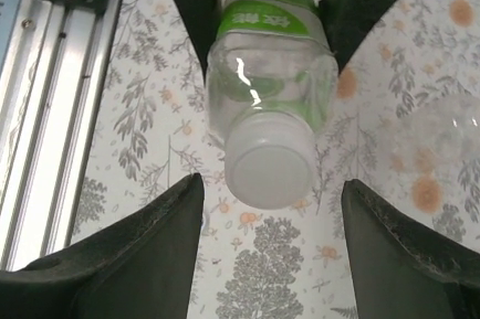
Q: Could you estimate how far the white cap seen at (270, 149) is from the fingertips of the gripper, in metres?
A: about 0.015 m
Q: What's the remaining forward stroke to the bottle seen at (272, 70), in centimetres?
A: about 4.5 cm
